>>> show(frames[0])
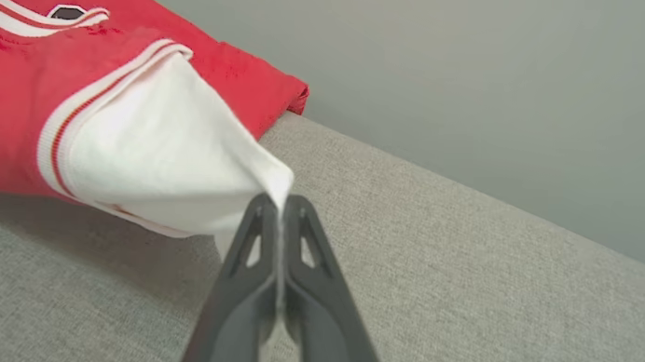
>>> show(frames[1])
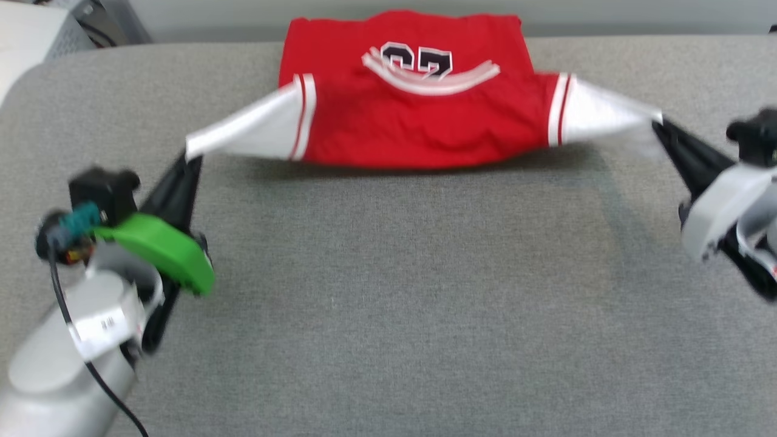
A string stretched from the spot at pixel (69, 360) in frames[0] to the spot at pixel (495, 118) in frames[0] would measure 445 mm.
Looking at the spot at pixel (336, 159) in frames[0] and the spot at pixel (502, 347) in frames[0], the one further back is the spot at pixel (336, 159) in frames[0].
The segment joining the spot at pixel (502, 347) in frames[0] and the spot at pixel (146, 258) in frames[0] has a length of 189 mm.
